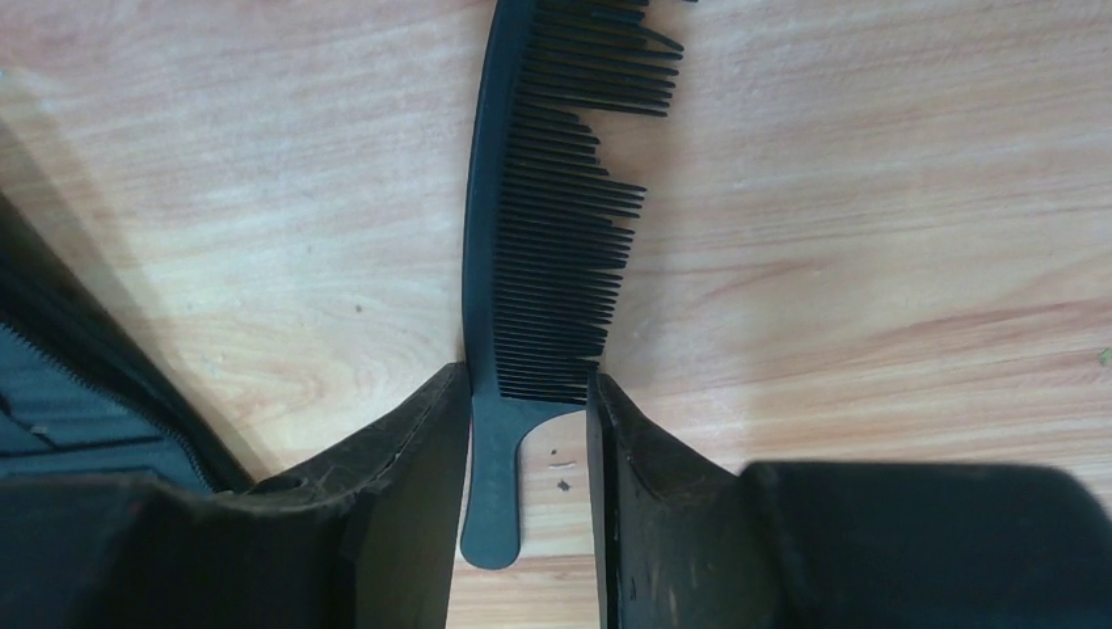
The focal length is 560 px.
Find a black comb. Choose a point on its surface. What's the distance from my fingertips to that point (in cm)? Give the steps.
Where the fingertips would meet: pixel (527, 379), depth ≈ 14.9 cm
Black comb: pixel (577, 58), depth ≈ 10.2 cm
Forward = object depth − fingertip depth = 10.2 − 14.9 = -4.7 cm
Right of the fingertips ≈ 1.1 cm
Down from the fingertips ≈ -6.4 cm
Distance = √(forward² + right² + down²) = √((-4.7)² + 1.1² + (-6.4)²) = 8.0 cm
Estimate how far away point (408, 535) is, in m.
0.08
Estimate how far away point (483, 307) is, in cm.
13.5
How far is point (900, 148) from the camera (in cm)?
10.8
